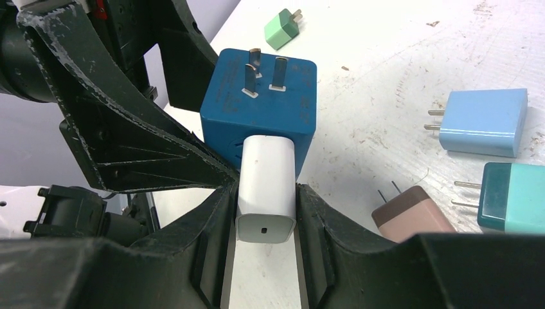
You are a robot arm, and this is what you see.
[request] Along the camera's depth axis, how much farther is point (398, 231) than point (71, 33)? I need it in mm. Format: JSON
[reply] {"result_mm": 81}
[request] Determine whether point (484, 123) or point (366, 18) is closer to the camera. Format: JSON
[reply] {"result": "point (484, 123)"}
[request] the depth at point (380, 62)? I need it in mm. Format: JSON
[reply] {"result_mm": 289}
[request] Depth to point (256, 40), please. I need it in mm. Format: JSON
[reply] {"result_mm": 480}
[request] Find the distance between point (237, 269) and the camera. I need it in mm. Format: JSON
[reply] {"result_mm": 304}
